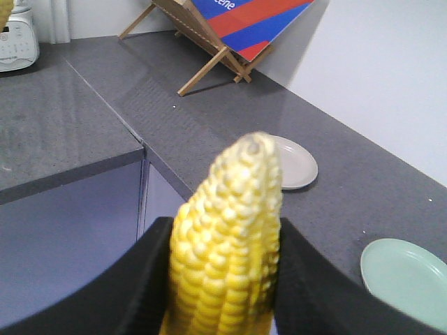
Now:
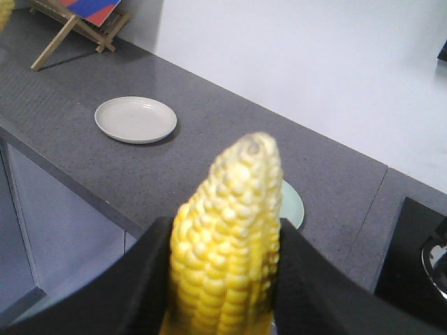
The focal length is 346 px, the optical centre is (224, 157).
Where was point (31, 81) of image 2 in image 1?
[176, 106]
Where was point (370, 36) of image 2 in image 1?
out of view
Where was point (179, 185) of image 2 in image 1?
[322, 245]
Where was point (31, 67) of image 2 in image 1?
[178, 92]
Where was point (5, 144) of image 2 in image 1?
[148, 164]
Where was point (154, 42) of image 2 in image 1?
[289, 77]
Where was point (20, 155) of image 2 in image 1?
[161, 179]
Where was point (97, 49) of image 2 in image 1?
[235, 79]
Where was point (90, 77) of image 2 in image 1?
[228, 108]
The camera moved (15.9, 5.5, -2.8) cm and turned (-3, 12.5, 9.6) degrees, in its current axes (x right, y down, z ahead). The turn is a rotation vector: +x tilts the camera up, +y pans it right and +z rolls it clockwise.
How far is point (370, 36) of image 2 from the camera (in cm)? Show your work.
In image 1: out of view, so can't triangulate
Depth: about 84.8 cm
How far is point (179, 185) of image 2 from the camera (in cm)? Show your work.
In image 1: (322, 245)
Lens distortion: small
With the camera's turn undone = (322, 245) rotated by (3, -12.5, -9.6) degrees = (255, 212)
Shift in x = 255 - 179 = 76 px
Pixels from centre = 255 - 224 = 31 px
Depth = (focal length * move right - pixels from centre * move ahead) / shift = (346 * 15.9 - 31 * (-2.8)) / 76 = (5501.4 - (-86.8)) / 76 = 5588.2 / 76 = 73.5 cm
